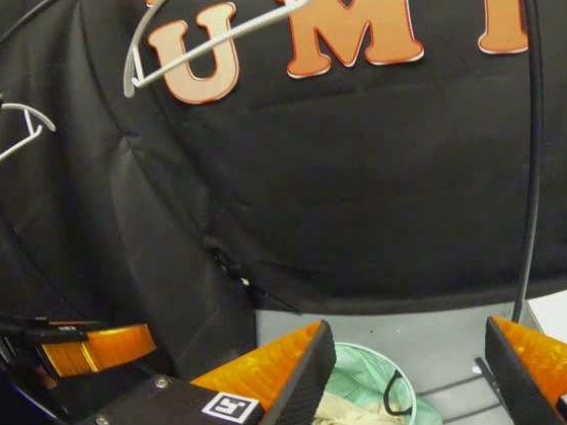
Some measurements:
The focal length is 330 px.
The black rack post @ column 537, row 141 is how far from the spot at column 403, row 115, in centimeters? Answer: I get 52.4 cm.
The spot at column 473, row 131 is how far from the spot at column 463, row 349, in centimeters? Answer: I get 93.4 cm.
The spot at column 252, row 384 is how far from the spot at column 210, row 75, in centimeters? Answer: I get 98.3 cm.
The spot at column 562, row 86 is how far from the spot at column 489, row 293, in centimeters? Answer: I get 98.0 cm.
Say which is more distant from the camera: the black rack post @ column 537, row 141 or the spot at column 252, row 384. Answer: Looks like the black rack post @ column 537, row 141.
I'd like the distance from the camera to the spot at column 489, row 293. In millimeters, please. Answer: About 1119 mm.
